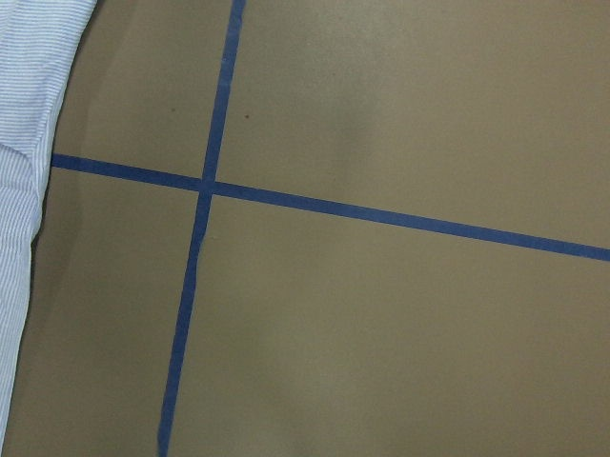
In this picture, how far from the camera is point (45, 18)? No need to be exact. Spell it out.
Answer:
thirty-one centimetres
What distance is point (297, 50) from the camera at? No need to be exact. Spell it out.
Answer:
thirty-three centimetres
Checking: how far is point (536, 87) from my camera right now? No need to be exact. Spell it out.
Answer:
thirty-five centimetres
Need depth of point (82, 193) from the camera. No need to be exact. Spell it out.
Answer:
thirty-two centimetres
i need the depth for point (353, 357)
No need to be exact. Spell it out.
Answer:
thirty-four centimetres
